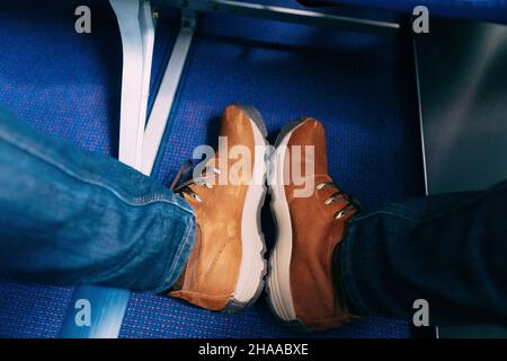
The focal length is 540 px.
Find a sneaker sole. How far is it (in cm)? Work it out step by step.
Position in the image: (284, 238)
Edges: (282, 130), (282, 322)
Size in pixels = 322 - 130 = 192 px
True size ≈ 27.3 cm
Distance = focal length × true size / size in pixels = 540 × 27.3 / 192 = 76.8 cm
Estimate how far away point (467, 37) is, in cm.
96.9
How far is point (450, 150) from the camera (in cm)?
87.9
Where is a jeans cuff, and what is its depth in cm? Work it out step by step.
Position in the image: (349, 272)
Edges: (350, 220), (357, 315)
Size in pixels = √((357 - 350)² + (315 - 220)²) = 95 px
True size ≈ 11.7 cm
Distance = focal length × true size / size in pixels = 540 × 11.7 / 95 = 66.5 cm
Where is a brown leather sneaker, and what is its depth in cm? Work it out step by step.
Position in the image: (305, 231)
Edges: (301, 121), (310, 328)
Size in pixels = √((310 - 301)² + (328 - 121)²) = 207 px
True size ≈ 29.3 cm
Distance = focal length × true size / size in pixels = 540 × 29.3 / 207 = 76.4 cm
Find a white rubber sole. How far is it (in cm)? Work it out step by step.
Position in the image: (252, 226)
Edges: (243, 307), (259, 115)
Size in pixels = √((259 - 243)² + (307 - 115)²) = 193 px
True size ≈ 28.4 cm
Distance = focal length × true size / size in pixels = 540 × 28.4 / 193 = 79.5 cm
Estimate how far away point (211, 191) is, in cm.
81.3
